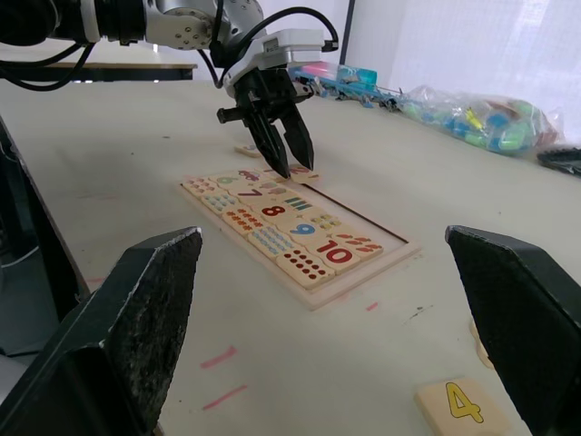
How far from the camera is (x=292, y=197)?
337 mm

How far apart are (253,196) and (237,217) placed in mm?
42

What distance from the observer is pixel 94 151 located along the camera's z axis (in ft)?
1.287

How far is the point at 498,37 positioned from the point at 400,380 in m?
0.888

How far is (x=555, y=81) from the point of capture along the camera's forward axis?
729 millimetres

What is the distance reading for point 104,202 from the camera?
29.8 centimetres

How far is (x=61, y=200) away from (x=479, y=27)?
926 mm

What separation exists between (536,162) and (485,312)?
0.605m

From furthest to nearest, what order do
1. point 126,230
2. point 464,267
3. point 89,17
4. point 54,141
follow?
point 54,141 > point 89,17 > point 126,230 > point 464,267

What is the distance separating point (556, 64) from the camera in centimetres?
72.2

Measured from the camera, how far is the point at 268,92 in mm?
341

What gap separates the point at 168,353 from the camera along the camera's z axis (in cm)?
7.5

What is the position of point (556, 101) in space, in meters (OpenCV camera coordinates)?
(0.568, -0.239, 0.735)

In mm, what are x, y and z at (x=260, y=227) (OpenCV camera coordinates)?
(-24, 11, 285)

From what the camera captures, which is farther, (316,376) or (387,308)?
(387,308)

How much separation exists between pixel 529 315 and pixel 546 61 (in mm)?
900

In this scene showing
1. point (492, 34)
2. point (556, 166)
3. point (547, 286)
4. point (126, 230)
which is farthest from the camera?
point (492, 34)

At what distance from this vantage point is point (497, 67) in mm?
803

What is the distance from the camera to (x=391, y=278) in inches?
9.83

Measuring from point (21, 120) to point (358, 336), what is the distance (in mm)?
502

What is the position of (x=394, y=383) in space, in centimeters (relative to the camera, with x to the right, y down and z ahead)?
(5.3, 8.5, 17.4)

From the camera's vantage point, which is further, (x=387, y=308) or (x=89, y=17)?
(x=89, y=17)

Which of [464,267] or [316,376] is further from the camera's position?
[316,376]
